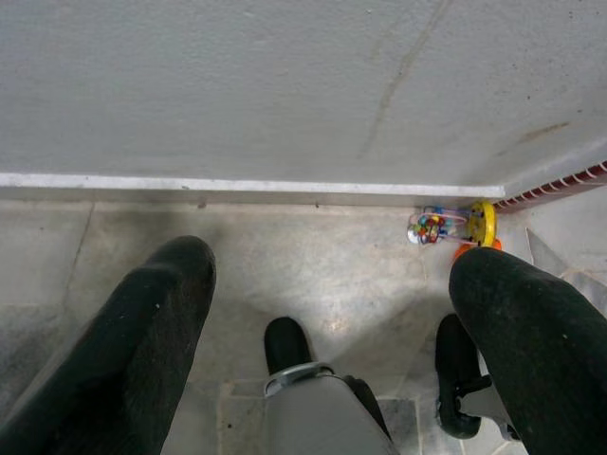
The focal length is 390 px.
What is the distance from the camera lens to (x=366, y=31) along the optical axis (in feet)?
0.81

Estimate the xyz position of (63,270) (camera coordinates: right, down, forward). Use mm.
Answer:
(-408, 74, 642)

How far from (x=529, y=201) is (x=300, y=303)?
408 millimetres

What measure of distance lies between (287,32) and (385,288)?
20.44 inches

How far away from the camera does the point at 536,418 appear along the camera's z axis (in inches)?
2.86

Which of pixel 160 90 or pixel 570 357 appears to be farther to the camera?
pixel 160 90

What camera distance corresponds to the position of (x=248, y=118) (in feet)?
1.23

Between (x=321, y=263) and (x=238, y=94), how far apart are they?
1.331ft

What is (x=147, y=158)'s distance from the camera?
49.0 cm

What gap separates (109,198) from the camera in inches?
25.13

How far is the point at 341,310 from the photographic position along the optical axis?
675 mm

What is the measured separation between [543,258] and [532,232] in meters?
0.05

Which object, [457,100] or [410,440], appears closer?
[457,100]

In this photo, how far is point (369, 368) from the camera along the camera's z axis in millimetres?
667

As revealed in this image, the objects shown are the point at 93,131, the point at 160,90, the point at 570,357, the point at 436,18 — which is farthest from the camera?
the point at 93,131

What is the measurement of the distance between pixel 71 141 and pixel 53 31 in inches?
8.53

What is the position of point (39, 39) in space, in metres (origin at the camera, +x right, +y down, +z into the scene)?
(-0.177, -0.123, 0.254)

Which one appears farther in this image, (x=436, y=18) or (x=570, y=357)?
(x=436, y=18)

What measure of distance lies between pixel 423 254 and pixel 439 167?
8.66 inches

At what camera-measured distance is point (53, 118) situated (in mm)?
372

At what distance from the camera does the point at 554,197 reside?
0.58m

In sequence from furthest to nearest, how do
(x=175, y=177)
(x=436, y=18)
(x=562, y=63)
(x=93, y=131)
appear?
(x=175, y=177)
(x=93, y=131)
(x=562, y=63)
(x=436, y=18)

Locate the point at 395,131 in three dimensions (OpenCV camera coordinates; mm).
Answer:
(91, -99, 403)
